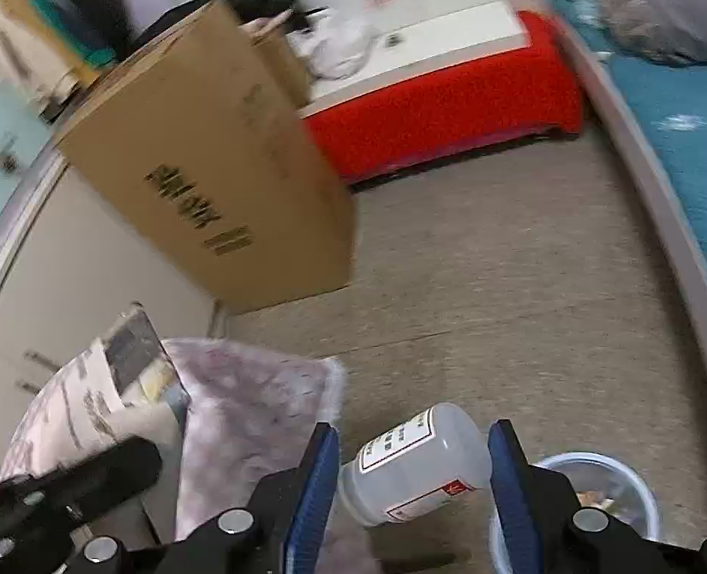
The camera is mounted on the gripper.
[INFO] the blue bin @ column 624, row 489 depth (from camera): 0.569 metres
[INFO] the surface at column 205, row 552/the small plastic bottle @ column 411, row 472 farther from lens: the small plastic bottle @ column 411, row 472
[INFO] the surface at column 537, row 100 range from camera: 1.175 metres
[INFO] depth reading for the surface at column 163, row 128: 0.917 metres
